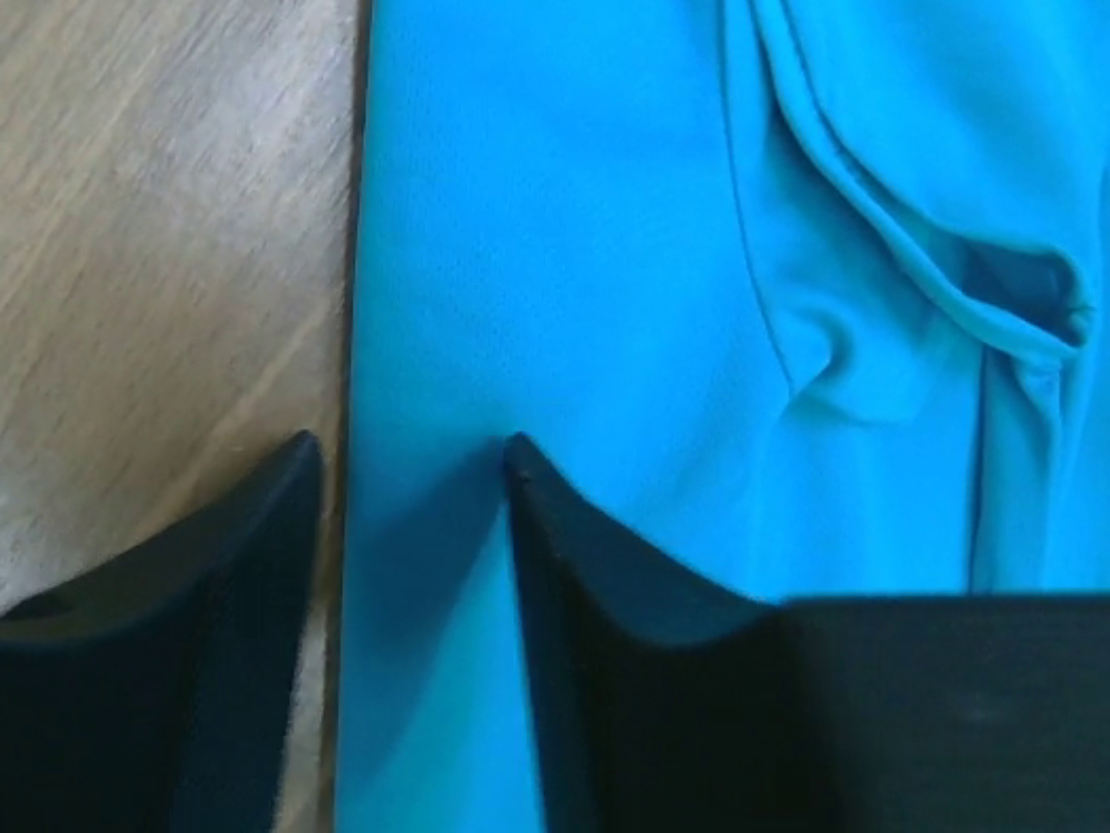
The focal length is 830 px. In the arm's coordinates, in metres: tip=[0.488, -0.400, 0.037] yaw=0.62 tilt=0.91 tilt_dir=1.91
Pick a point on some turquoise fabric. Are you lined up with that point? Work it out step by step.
Turquoise fabric: at (736, 170)
Spot straight below the gripper: (396, 443)
Offset right in the image ~ 0.072 m
Offset up in the image ~ 0.054 m
Image right, in the arm's axes = (cos(yaw), sin(yaw)) = (cos(0.62), sin(0.62)) = (0.814, 0.581)
Image up, in the arm's axes = (-sin(yaw), cos(yaw)) = (-0.581, 0.814)
Move = offset right * image right + offset up * image up = 0.072 * (0.814, 0.581) + 0.054 * (-0.581, 0.814) = (0.027, 0.086) m
New position = tip + move = (0.488, -0.400) + (0.027, 0.086) = (0.515, -0.314) m
Distance to move = sqrt(0.027**2 + 0.086**2) = 0.090 m
Lined up (within 0.02 m)? 0.090 >= 0.02, so no
